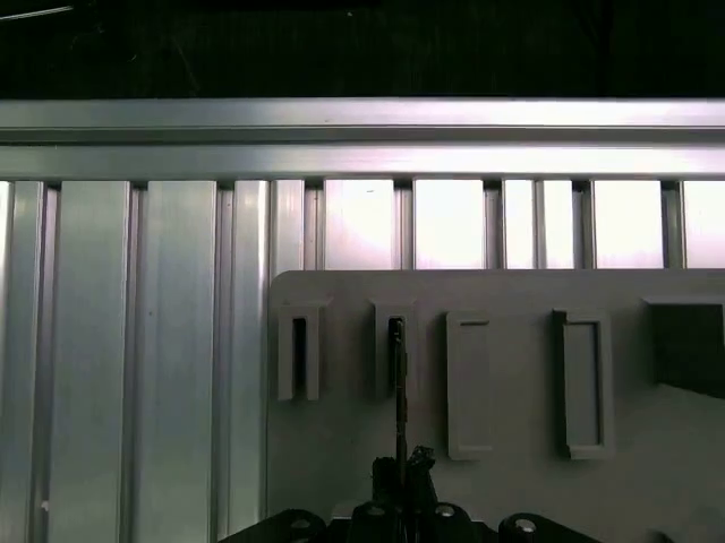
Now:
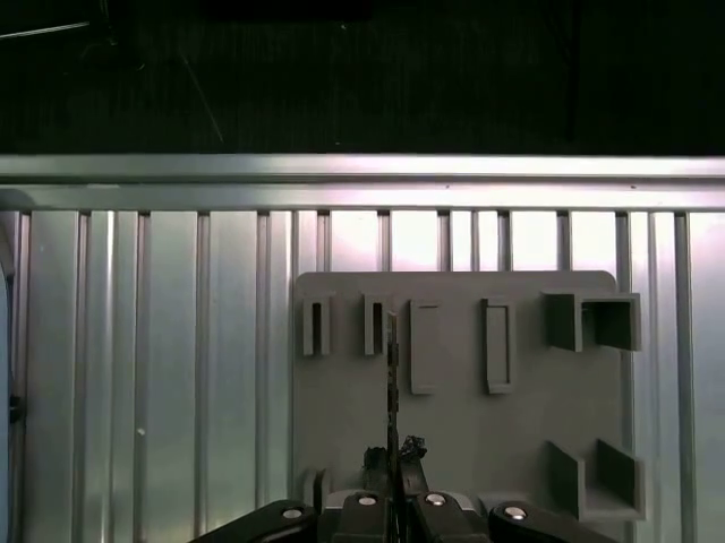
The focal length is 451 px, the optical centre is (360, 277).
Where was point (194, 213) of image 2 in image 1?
[125, 183]
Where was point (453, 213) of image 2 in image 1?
[507, 183]
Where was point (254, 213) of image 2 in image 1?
[213, 184]
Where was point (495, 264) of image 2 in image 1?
[570, 259]
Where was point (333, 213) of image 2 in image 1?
[329, 183]
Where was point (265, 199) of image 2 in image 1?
[230, 164]
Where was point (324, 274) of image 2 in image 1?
[314, 273]
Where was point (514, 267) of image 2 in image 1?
[599, 264]
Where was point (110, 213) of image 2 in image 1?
[4, 184]
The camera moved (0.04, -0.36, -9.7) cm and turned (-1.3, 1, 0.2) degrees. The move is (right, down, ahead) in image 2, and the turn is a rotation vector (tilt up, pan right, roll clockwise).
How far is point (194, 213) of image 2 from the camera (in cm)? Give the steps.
Match in image 1: (125, 183)
Lens distortion: small
Corrected for the turn = (125, 183) rotated by (1.3, -1, -0.2) degrees = (113, 172)
Disparity in x = 113 − 194 = -81 px
Pixels from centre = 113 − 360 = -247 px
Depth = (focal length × move right − pixels from centre × move ahead) / disparity = (451 × 0.04 − (-247) × (-9.7)) / (-81) = (18.04 − 2395.9) / (-81) = -2377.86 / (-81) = 29.4 cm
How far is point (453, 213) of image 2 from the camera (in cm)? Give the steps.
Match in image 1: (507, 183)
Lens distortion: small
Corrected for the turn = (507, 183) rotated by (1.3, -1, -0.2) degrees = (499, 172)
Disparity in x = 499 − 453 = 46 px
Pixels from centre = 499 − 360 = 139 px
Depth = (focal length × move right − pixels from centre × move ahead) / disparity = (451 × 0.04 − 139 × (-9.7)) / 46 = (18.04 − (-1348.3)) / 46 = 1366.34 / 46 = 29.7 cm
